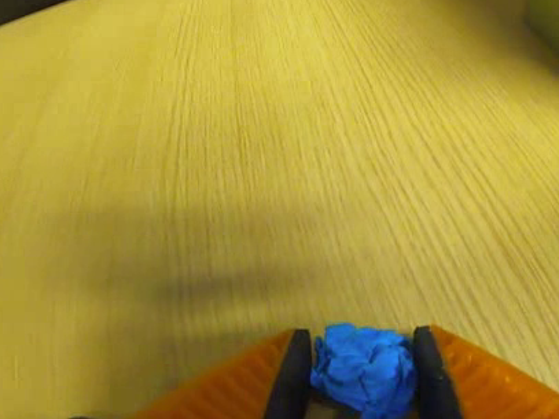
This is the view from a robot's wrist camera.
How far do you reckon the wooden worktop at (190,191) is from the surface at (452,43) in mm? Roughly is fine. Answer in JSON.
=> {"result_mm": 197}
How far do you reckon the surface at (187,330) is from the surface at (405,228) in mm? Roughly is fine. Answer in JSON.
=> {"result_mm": 103}
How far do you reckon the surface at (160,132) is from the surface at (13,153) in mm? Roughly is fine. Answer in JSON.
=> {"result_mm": 117}
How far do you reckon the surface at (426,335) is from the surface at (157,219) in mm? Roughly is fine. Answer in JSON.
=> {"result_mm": 135}
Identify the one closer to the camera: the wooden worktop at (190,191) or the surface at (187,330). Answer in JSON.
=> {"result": "surface at (187,330)"}
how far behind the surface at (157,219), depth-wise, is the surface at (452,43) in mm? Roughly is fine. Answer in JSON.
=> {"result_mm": 45}
